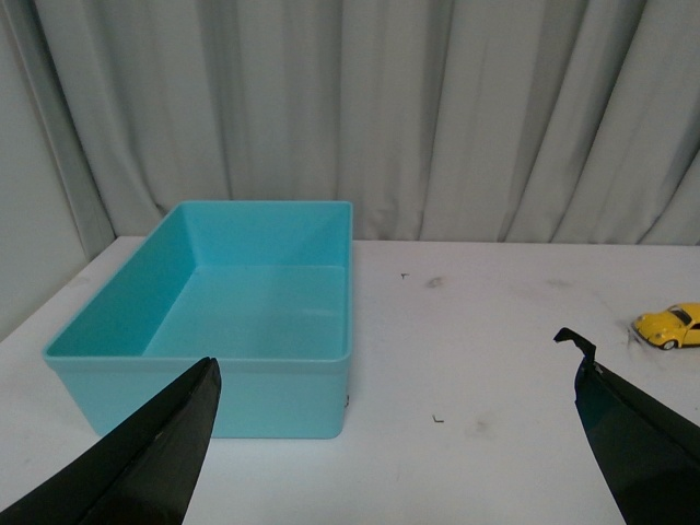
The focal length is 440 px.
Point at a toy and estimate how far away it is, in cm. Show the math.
Pixel: (669, 324)
Edge pixels: (665, 309), (668, 349)
Size in pixels = sqrt((668 - 665)^2 + (349 - 309)^2) = 40 px
Physical size: about 4.4 cm
Distance = focal length * physical size / size in pixels = 440 * 4.4 / 40 = 48.4 cm
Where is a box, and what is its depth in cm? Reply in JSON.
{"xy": [235, 317], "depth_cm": 52.7}
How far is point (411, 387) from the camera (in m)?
0.436
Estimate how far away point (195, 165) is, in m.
0.610
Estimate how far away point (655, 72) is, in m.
0.541
